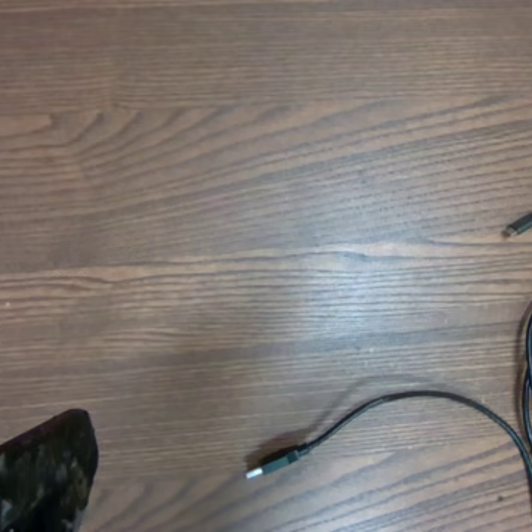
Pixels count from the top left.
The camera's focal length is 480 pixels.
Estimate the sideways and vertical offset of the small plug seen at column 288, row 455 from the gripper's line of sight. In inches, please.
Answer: 1.3 in to the left, 8.1 in down
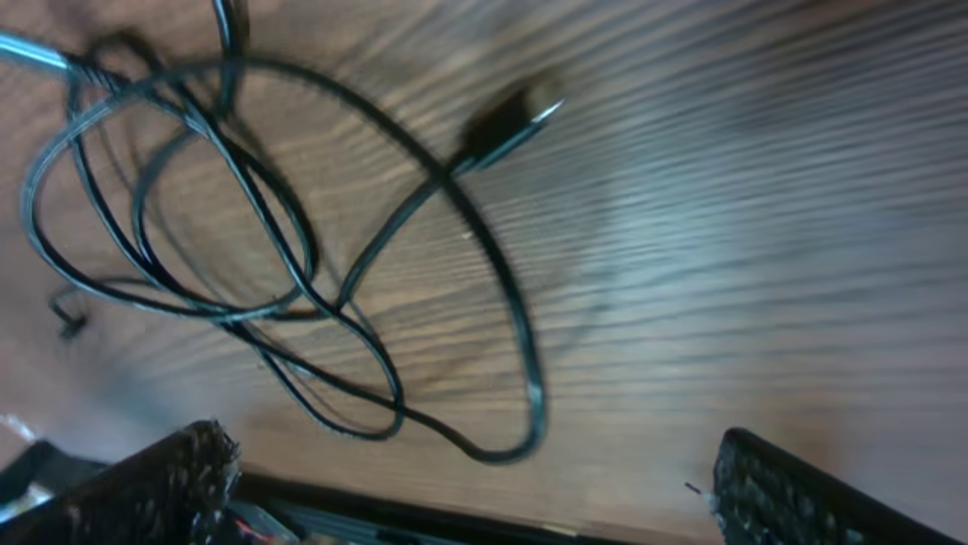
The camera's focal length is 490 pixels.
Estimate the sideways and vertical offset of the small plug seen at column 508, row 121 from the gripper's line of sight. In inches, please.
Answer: 0.3 in to the right, 2.0 in up
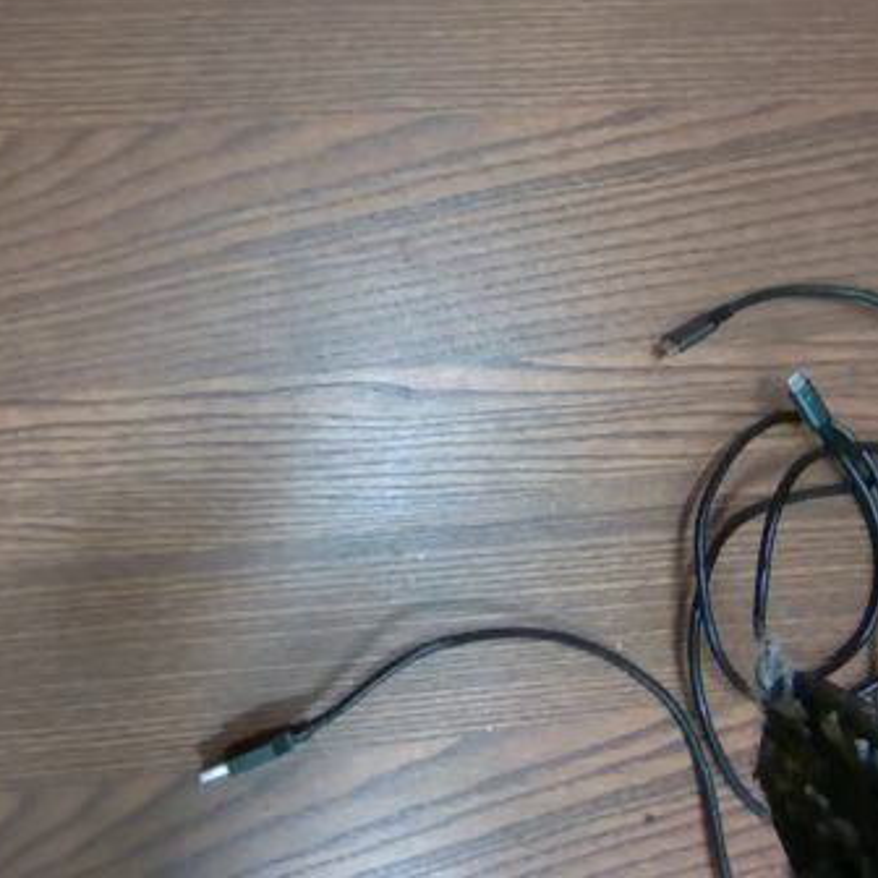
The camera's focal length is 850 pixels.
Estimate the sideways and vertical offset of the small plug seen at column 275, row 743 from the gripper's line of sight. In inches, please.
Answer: 1.3 in to the left, 8.1 in down
